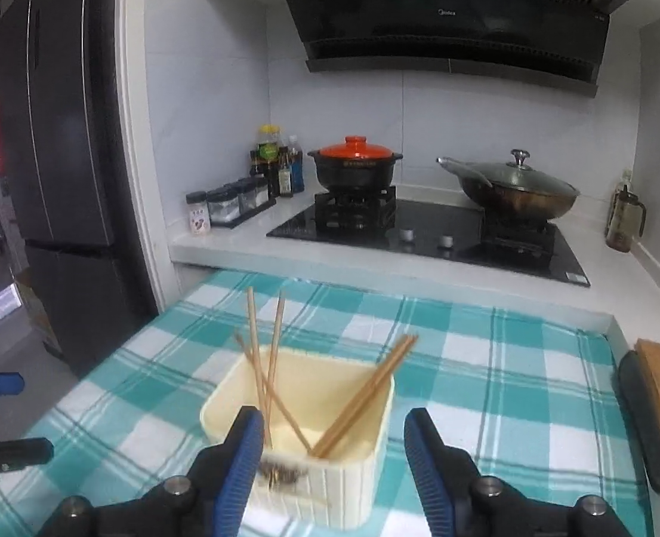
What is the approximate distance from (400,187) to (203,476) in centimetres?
117.1

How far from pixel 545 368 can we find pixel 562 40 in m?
0.822

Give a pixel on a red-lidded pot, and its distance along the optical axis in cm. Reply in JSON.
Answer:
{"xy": [354, 161], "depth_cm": 85.4}

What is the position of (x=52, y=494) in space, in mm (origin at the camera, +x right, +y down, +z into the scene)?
(-351, 264, 290)

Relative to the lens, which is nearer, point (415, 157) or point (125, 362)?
point (125, 362)

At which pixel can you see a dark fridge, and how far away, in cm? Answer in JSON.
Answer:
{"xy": [58, 143], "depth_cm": 82.7}

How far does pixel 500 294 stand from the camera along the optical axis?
1.997 feet

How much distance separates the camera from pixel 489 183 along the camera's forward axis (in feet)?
2.258

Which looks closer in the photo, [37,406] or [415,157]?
[415,157]

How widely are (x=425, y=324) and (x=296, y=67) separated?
3.220 feet

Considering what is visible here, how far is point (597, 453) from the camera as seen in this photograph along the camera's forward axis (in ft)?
1.087

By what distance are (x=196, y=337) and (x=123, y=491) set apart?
0.312m

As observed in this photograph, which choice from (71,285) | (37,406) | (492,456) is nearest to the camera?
(492,456)

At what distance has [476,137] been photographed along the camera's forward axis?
3.336ft

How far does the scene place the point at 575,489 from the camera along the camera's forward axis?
0.294 m

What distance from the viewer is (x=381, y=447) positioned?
279mm

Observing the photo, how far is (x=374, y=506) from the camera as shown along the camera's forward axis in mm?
316

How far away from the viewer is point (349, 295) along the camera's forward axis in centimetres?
70.0

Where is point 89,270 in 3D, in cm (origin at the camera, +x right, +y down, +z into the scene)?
(-75.2, -1.6, 97.7)

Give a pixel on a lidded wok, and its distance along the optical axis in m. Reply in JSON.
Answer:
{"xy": [518, 191], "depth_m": 0.679}
